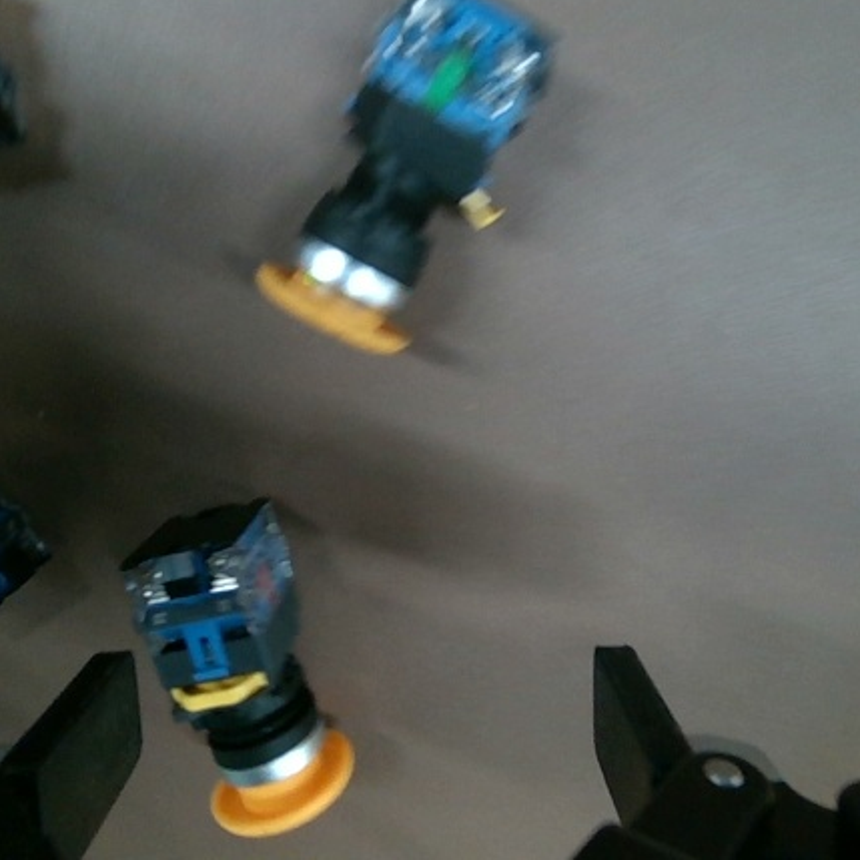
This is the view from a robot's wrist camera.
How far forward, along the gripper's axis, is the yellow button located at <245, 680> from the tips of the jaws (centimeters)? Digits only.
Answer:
2.1
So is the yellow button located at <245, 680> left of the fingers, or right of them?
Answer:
left
